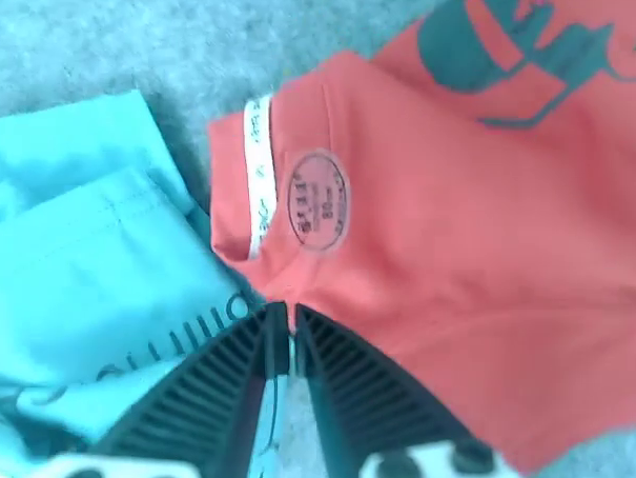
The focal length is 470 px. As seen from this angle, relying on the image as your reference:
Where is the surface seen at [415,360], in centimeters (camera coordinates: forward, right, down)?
(19.6, 4.0, 5.0)

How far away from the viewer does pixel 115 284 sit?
0.167 m

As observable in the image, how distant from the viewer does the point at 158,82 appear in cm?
19.6

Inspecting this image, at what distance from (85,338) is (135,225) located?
0.042 metres

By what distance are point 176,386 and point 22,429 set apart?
0.279ft

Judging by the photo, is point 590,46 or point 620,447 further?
point 620,447

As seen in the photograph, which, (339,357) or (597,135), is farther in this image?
(597,135)

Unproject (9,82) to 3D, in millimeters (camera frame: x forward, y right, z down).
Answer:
(198, -129, -66)

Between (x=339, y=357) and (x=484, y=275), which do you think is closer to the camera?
(x=339, y=357)

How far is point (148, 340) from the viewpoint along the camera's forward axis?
0.568 feet

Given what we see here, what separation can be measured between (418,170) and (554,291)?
0.236 ft

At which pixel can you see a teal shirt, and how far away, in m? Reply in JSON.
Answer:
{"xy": [86, 257], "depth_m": 0.163}

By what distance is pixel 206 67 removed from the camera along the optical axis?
0.194 metres

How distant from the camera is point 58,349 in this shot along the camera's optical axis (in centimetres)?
15.5

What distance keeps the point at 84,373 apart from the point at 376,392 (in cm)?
10.8

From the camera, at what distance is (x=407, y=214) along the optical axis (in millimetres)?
178

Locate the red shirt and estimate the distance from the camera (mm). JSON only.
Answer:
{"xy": [453, 247], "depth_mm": 181}

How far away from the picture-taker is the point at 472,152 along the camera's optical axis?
0.175m

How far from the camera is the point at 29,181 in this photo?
0.175 m
